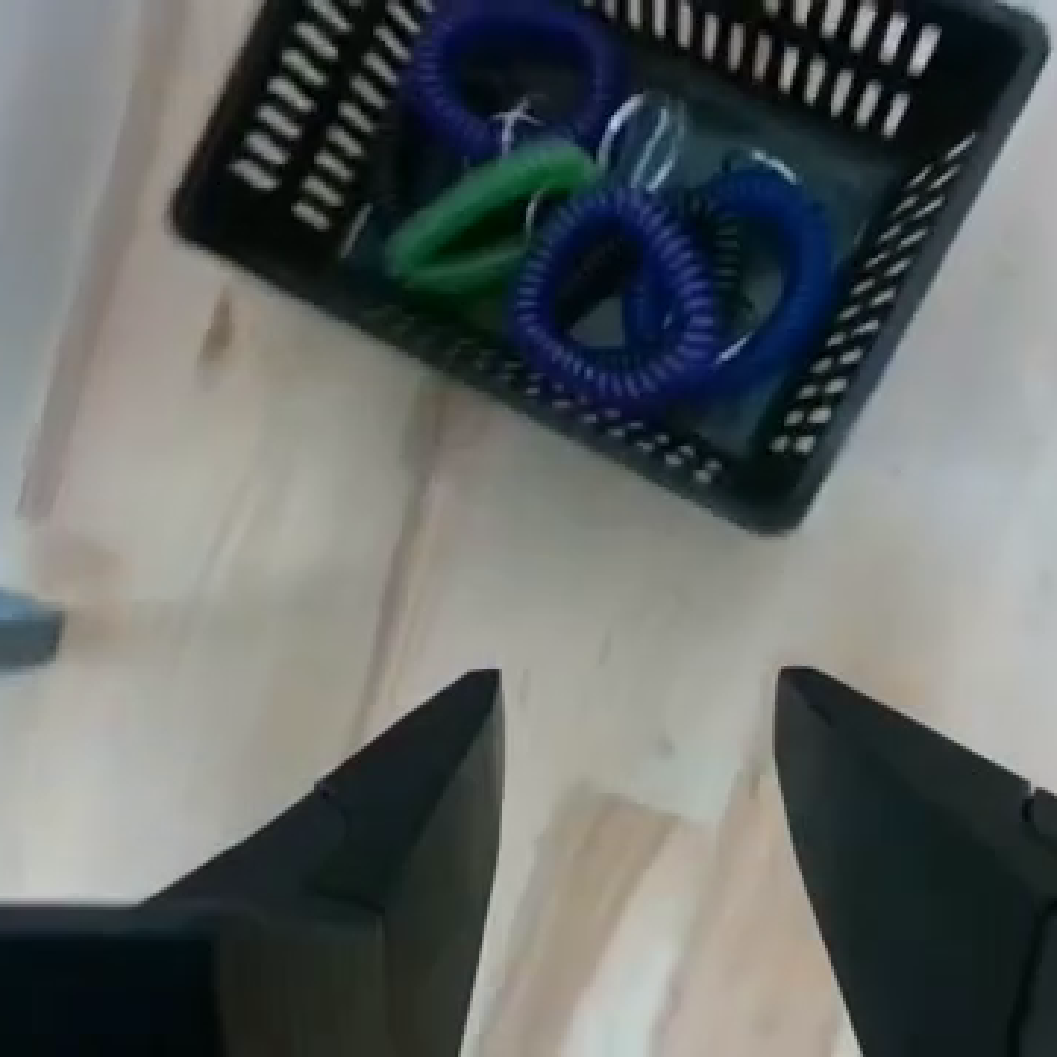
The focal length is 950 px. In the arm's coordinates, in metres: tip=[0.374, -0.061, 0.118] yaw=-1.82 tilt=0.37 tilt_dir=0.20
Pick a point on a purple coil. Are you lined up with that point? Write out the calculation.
Purple coil: at (629, 380)
Where the gripper would land: (688, 604)
Error right in the picture ~ -0.012 m
Error up in the picture ~ 0.053 m
Picture right, in the arm's axes = (cos(yaw), sin(yaw)) = (cos(-1.82), sin(-1.82)) = (-0.247, -0.969)
Picture up, in the arm's axes = (-sin(yaw), cos(yaw)) = (0.969, -0.247)
Move = error right * picture right + error up * picture up = -0.012 * (-0.247, -0.969) + 0.053 * (0.969, -0.247) = (0.054, -0.001) m
Goal = tip + move = (0.374, -0.061) + (0.054, -0.001) = (0.428, -0.062) m
Length of the move = sqrt(0.054**2 + (-0.001)**2) = 0.054 m
Lined up (within 0.02 m)? 0.054 >= 0.02, so no
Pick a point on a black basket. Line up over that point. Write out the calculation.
Black basket: at (891, 83)
Where the gripper would land: (688, 604)
Error right in the picture ~ 0.045 m
Error up in the picture ~ 0.118 m
Picture right, in the arm's axes = (cos(yaw), sin(yaw)) = (cos(-1.82), sin(-1.82)) = (-0.247, -0.969)
Picture up, in the arm's axes = (-sin(yaw), cos(yaw)) = (0.969, -0.247)
Move = error right * picture right + error up * picture up = 0.045 * (-0.247, -0.969) + 0.118 * (0.969, -0.247) = (0.103, -0.073) m
Goal = tip + move = (0.374, -0.061) + (0.103, -0.073) = (0.477, -0.134) m
Length of the move = sqrt(0.103**2 + (-0.073)**2) = 0.126 m
Lined up before the move (within 0.02 m)? 0.126 >= 0.02, so no
